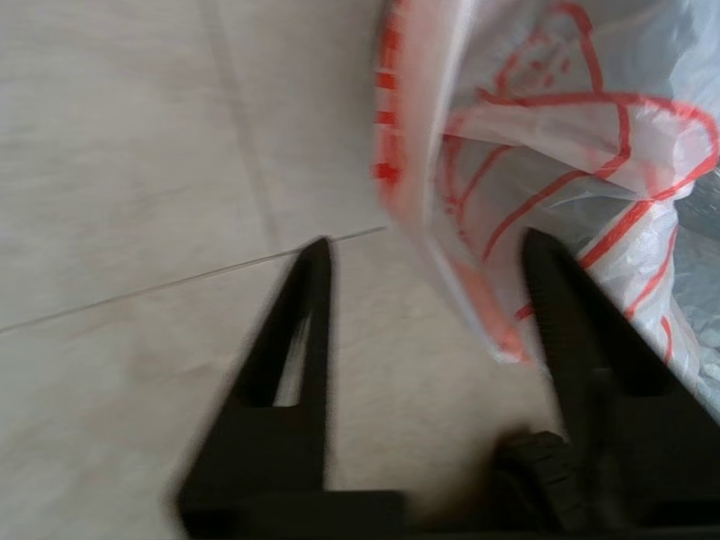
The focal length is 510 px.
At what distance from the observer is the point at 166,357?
1.335ft

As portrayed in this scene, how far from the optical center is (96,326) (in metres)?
0.38

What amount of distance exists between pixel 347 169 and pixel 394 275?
103 millimetres

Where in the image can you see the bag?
[487, 297]

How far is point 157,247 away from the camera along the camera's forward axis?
14.61 inches

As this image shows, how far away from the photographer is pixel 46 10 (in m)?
0.31

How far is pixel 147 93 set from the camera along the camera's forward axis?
344 millimetres

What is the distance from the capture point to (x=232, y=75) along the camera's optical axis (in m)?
0.35

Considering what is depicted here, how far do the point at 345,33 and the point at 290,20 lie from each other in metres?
0.04

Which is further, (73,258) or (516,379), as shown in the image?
(516,379)

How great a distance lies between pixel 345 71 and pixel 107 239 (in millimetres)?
206

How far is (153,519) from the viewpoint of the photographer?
1.542 feet

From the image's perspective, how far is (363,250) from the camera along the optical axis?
422 mm

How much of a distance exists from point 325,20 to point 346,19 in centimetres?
1.5

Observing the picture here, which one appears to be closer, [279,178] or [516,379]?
[279,178]

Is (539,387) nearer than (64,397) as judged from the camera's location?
No

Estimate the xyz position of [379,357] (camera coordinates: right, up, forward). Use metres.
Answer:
(0.017, -0.082, 0.476)

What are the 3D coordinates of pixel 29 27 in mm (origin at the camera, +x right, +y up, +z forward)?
(-199, 146, 314)
